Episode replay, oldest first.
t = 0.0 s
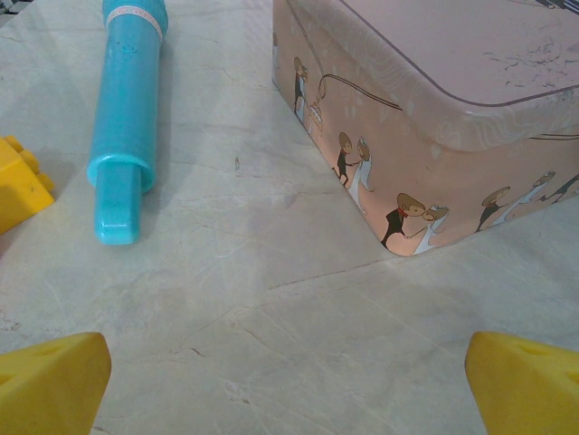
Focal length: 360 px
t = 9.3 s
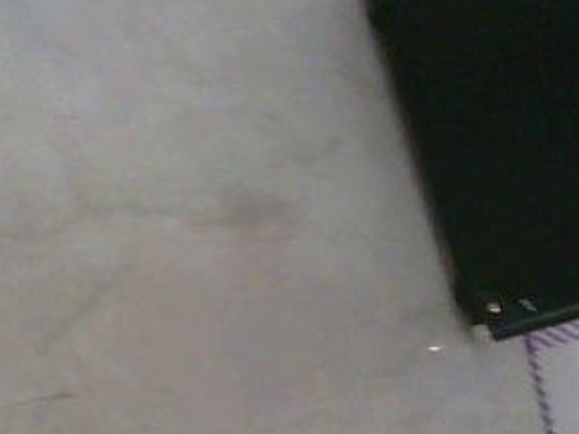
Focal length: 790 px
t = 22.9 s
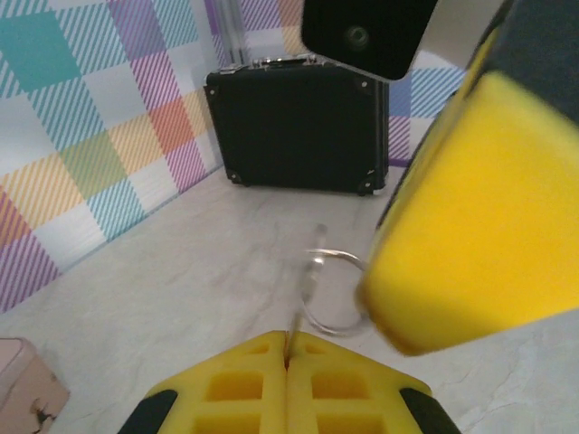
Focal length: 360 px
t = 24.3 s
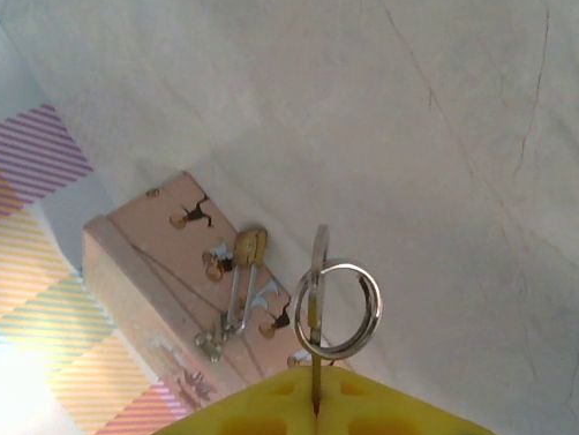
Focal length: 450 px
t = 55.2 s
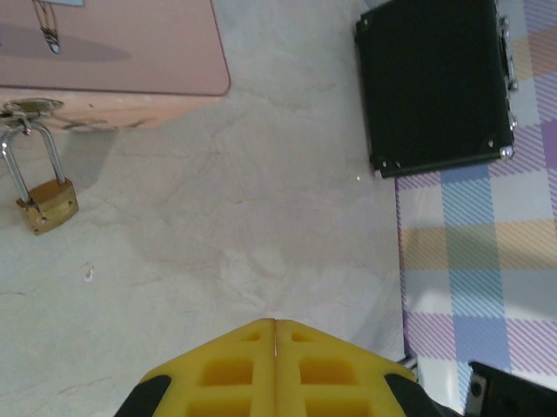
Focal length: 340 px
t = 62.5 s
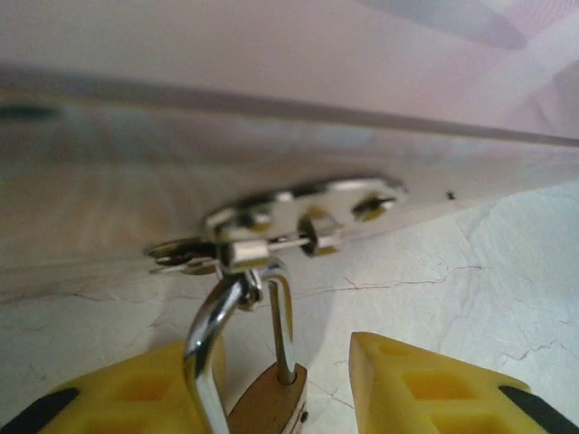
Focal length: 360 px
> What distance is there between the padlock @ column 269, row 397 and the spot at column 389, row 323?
0.070 m.
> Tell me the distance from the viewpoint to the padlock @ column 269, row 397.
0.089 m.
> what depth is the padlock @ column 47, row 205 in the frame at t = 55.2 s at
0.194 m.
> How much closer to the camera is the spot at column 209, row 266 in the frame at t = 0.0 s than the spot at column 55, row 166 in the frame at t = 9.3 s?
0.152 m.
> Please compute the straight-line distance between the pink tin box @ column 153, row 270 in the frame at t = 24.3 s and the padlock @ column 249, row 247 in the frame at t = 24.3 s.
0.069 m.
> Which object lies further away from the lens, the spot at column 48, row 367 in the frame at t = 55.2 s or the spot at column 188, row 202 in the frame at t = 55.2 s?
The spot at column 188, row 202 in the frame at t = 55.2 s.
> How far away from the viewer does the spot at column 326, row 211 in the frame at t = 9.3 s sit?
0.480 m.
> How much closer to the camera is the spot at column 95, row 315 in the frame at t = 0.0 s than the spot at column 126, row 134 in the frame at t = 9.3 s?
0.210 m.
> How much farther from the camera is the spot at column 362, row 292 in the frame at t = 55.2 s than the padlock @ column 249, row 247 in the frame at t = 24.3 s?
0.221 m.
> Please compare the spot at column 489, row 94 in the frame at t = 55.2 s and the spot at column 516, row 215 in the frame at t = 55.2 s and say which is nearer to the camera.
The spot at column 489, row 94 in the frame at t = 55.2 s.
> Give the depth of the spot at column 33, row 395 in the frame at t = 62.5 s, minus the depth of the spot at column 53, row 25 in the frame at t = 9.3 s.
-0.272 m.
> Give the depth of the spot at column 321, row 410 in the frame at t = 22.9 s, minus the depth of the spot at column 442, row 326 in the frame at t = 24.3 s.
-0.192 m.
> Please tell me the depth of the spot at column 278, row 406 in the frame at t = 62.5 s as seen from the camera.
0.087 m.
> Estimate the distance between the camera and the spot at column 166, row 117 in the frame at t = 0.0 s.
0.230 m.
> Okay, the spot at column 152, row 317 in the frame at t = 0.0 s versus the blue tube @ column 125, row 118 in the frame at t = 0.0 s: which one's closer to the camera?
The spot at column 152, row 317 in the frame at t = 0.0 s.
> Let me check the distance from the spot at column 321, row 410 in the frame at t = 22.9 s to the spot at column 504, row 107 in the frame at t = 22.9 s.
0.052 m.
